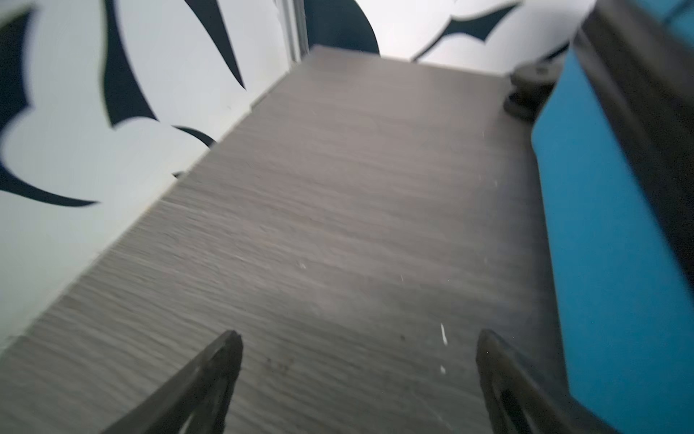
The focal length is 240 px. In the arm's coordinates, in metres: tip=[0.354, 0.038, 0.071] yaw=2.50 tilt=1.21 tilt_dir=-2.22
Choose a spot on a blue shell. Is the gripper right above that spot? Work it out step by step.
Blue shell: pixel (601, 225)
Spot straight below the gripper: (349, 380)
Offset right in the picture ≈ 0.131 m
Offset up in the picture ≈ 0.053 m
Picture right, in the arm's axes = (cos(yaw), sin(yaw)) = (cos(2.50), sin(2.50)) = (-0.801, 0.598)
Picture up, in the arm's axes = (-sin(yaw), cos(yaw)) = (-0.598, -0.801)
Move = offset right * picture right + offset up * picture up = 0.131 * (-0.801, 0.598) + 0.053 * (-0.598, -0.801) = (-0.137, 0.036) m
Target = tip + move = (0.354, 0.038) + (-0.137, 0.036) = (0.217, 0.074) m
Distance to move = sqrt((-0.137)^2 + 0.036^2) = 0.142 m
Lined up (within 0.02 m)? 0.142 >= 0.02, so no
